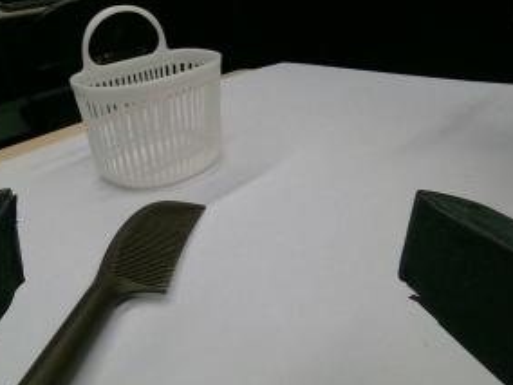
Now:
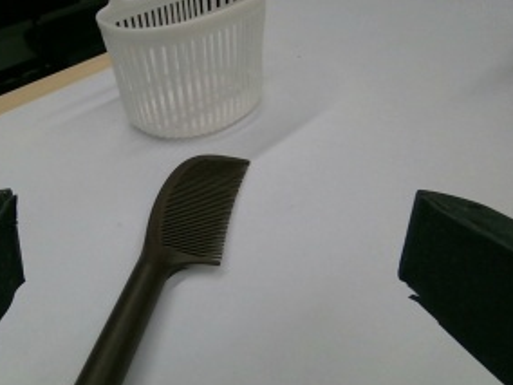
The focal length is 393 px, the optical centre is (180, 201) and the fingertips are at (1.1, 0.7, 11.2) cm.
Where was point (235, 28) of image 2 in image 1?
[194, 92]
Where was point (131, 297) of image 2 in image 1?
[76, 321]
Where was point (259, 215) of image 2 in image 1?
[208, 251]
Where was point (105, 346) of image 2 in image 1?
[44, 363]
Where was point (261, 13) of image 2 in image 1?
[215, 78]
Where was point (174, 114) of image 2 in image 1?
[139, 167]
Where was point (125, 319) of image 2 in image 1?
[68, 339]
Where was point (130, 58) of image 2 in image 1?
[101, 115]
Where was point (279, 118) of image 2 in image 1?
[235, 171]
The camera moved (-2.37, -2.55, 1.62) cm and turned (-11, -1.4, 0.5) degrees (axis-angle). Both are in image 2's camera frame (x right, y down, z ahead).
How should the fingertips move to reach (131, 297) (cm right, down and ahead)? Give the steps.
In image 1: (76, 321)
Lens distortion: small
Corrected for the turn = (76, 321) rotated by (11, 1.4, -0.5) degrees = (91, 243)
Parallax in y = 243 − 297 = -54 px
Pixels from centre = 243 − 201 = 42 px
Depth = (focal length × move down − pixels from centre × move ahead) ÷ parallax = (393 × (-2.55) − 42 × 1.62) ÷ (-54) = (-1002.15 − 68.04) ÷ (-54) = -1070.19 ÷ (-54) = 19.8 cm
Right of the camera = (x − centre x) × depth ÷ focal length = (131 − 180) × 19.8 ÷ 393 = -2.5 cm
Down from the camera = (y − centre y) × depth ÷ focal length = (297 − 201) × 19.8 ÷ 393 = 4.8 cm
From the fingertips = (right, down, depth) − fingertips = (-2.5, 4.8, 19.8) − (1.1, 0.7, 11.2) = (-3.6, 4.1, 8.6) cm
Would the fingertips close on that exact spot? no
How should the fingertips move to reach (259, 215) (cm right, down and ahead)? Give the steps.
In image 1: (208, 251)
Lens distortion: small
Corrected for the turn = (208, 251) rotated by (11, 1.4, -0.5) degrees = (218, 175)
Parallax in x = 218 − 259 = -41 px
Pixels from centre = 218 − 180 = 38 px
Depth = (focal length × move right − pixels from centre × move ahead) ÷ parallax = (393 × (-2.37) − 38 × 1.62) ÷ (-41) = (-931.41 − 61.56) ÷ (-41) = -992.97 ÷ (-41) = 24.2 cm
Right of the camera = (x − centre x) × depth ÷ focal length = (259 − 180) × 24.2 ÷ 393 = 4.9 cm
Down from the camera = (y − centre y) × depth ÷ focal length = (215 − 201) × 24.2 ÷ 393 = 0.9 cm
From the fingertips = (right, down, depth) − fingertips = (4.9, 0.9, 24.2) − (1.1, 0.7, 11.2) = (3.8, 0.2, 13.0) cm
Would the fingertips close on that exact spot? no
